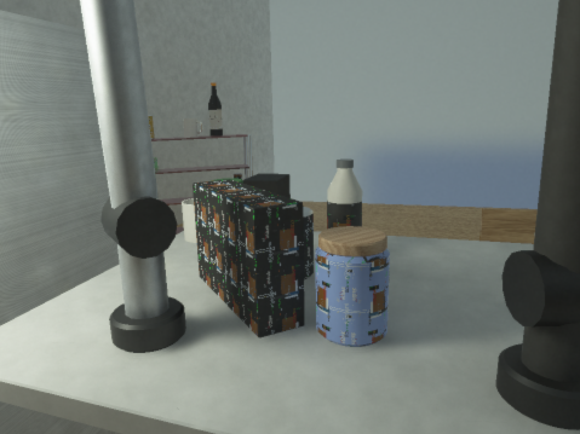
(1) From the camera, how far is the jar located at (352,285)? [inches] Just the number.
Solution: 18.6
(2) From this vantage point, how far off is the box located at (252,253)? [inches] Just the number.
Solution: 19.6
(3) how far away is pixel (280,293) from the camera in this shot
[inches] Just the number.
Solution: 20.3
(4) Is pixel (270,231) nearer the camera than pixel (550,329) is?
Solution: No
(5) From this vantage point, how far off is pixel (561,225)? [inches] Just the number.
Solution: 14.0
(6) Distance between the jar located at (352,285) and the box located at (252,253) please
[inches] Just the number.
Solution: 4.7
(7) Looking at this photo, what's the depth of pixel (143,334)? [inches] Just the number.
Solution: 18.6
(8) Pixel (137,266) — depth? [inches] Just the number.
Solution: 18.7
